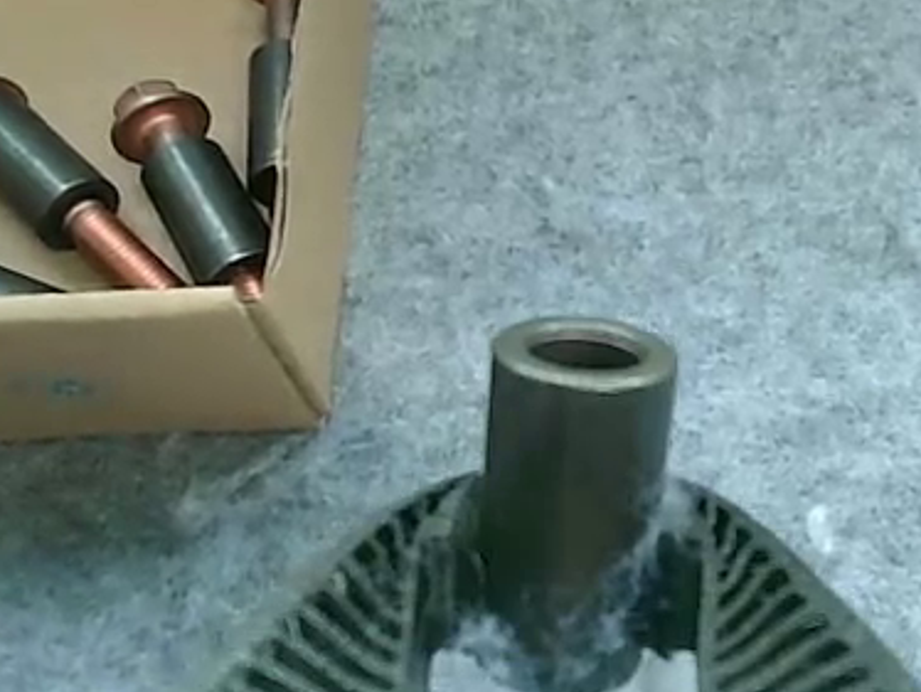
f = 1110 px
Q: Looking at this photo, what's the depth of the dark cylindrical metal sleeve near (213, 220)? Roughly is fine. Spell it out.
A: Twenty-two centimetres.
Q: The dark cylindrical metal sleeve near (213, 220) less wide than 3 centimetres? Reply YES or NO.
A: YES.
